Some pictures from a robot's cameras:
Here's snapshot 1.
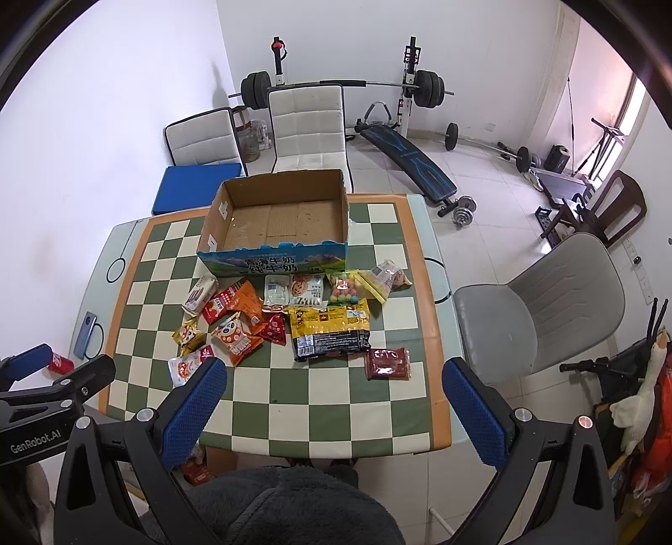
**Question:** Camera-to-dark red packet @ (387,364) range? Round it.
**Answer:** Approximately 48 cm

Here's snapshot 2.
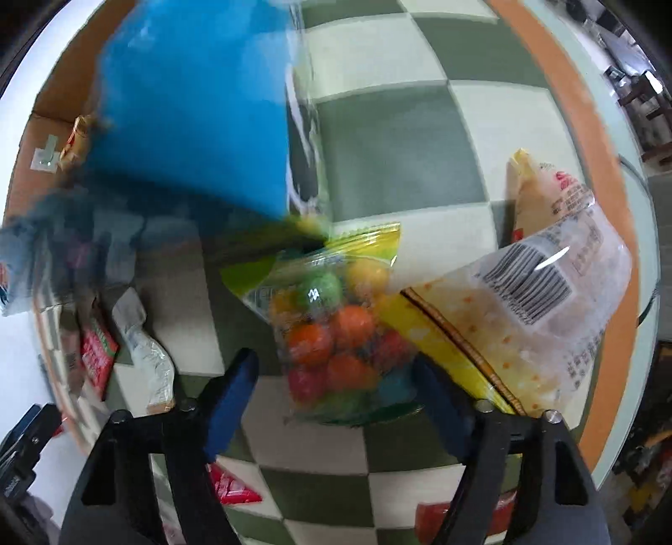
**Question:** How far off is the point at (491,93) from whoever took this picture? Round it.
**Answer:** Approximately 10 cm

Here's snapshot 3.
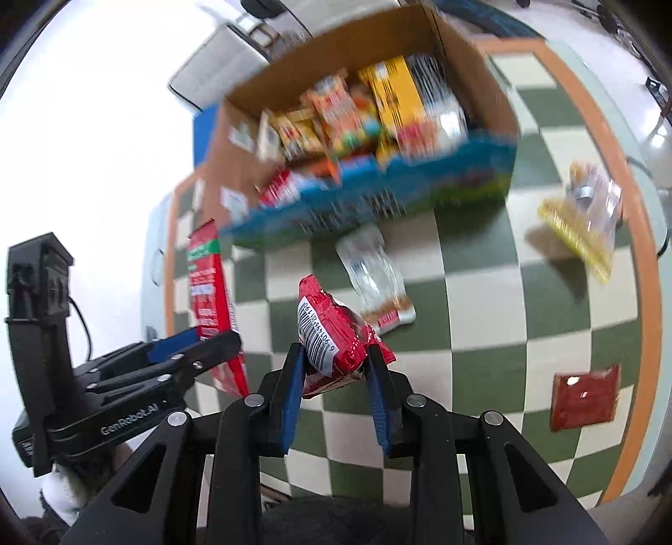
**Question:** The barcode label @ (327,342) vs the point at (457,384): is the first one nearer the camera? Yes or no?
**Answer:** Yes

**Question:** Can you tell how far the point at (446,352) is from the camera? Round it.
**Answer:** Approximately 25 cm

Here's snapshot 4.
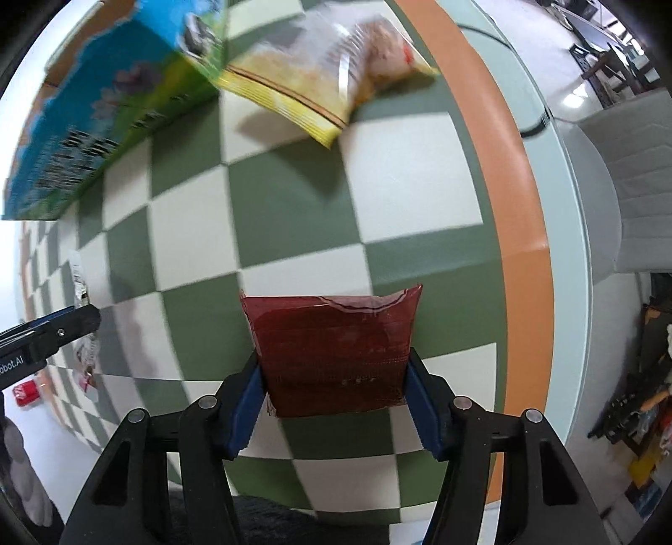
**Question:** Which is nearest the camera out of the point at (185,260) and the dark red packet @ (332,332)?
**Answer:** The dark red packet @ (332,332)

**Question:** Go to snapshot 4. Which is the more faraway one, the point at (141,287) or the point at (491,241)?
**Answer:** The point at (141,287)

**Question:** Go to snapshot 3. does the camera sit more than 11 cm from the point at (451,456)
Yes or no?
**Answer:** No

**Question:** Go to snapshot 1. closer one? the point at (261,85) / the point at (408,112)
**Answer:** The point at (261,85)

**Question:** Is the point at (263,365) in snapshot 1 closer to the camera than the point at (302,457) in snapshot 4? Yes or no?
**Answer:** No

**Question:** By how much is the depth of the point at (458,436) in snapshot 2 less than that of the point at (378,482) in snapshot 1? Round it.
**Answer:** 83 cm

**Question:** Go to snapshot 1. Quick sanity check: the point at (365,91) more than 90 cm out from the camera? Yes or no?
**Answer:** Yes

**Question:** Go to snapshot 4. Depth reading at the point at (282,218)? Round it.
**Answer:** Approximately 16 cm

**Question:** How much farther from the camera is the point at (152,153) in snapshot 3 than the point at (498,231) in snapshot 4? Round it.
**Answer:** 76 cm

